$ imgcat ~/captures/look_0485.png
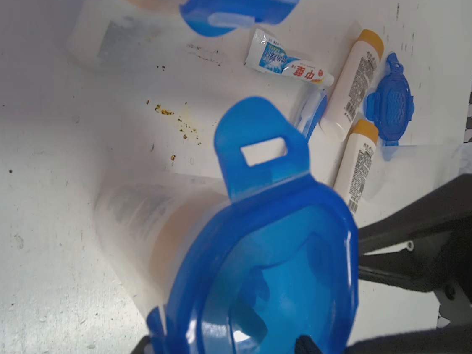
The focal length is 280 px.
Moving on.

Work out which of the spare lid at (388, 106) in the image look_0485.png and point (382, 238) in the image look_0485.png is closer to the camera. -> Point (382, 238) in the image look_0485.png.
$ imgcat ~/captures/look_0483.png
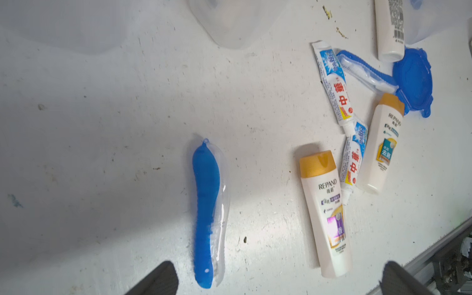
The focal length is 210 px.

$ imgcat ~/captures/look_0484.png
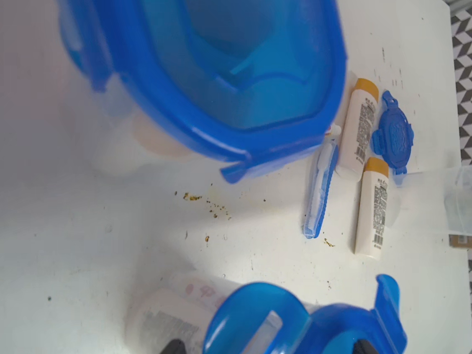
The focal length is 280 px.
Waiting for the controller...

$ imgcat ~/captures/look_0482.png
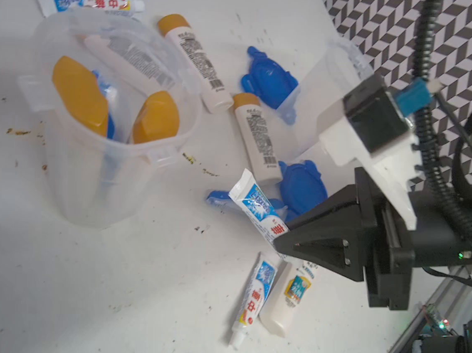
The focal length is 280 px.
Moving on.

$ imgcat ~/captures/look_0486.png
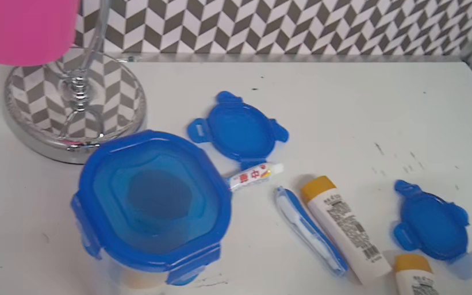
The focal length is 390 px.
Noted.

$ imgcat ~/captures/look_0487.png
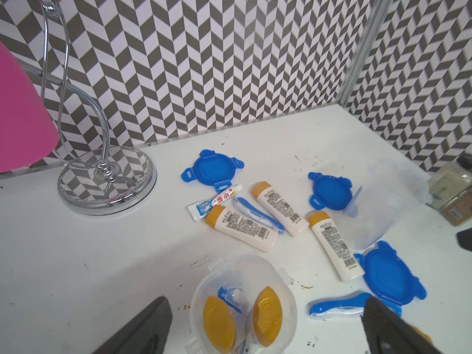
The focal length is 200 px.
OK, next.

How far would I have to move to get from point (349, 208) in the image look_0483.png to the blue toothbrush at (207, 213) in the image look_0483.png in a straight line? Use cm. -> 17.3 cm.
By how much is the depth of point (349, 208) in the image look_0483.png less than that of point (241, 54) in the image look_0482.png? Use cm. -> 22.7 cm.
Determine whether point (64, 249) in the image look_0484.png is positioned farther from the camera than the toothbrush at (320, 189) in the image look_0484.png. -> No.
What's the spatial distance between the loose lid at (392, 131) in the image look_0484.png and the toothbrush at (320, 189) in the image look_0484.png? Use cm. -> 17.7 cm.
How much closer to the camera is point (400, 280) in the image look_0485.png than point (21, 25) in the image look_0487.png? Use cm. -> 16.2 cm.
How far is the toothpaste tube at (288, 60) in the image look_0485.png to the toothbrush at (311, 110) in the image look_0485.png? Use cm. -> 5.6 cm.
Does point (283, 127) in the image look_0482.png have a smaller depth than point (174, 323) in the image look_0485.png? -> No.
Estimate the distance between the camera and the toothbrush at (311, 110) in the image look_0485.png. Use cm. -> 29.6 cm.
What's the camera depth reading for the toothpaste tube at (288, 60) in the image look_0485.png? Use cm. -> 26.5 cm.
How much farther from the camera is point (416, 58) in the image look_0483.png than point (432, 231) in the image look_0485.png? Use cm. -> 14.5 cm.
